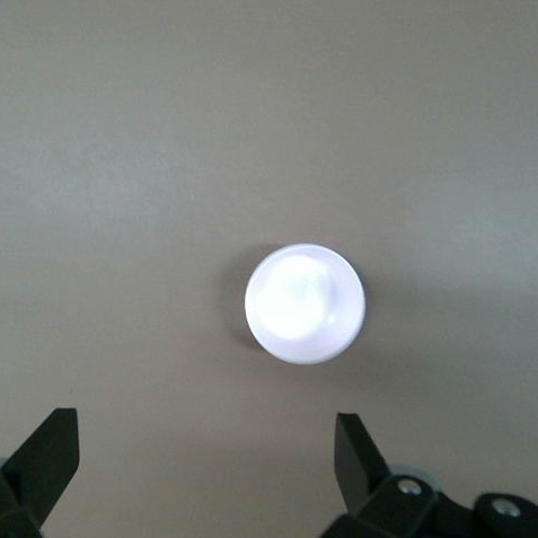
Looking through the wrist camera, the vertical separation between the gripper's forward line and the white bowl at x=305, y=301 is 4 millimetres up.
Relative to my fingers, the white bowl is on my right.
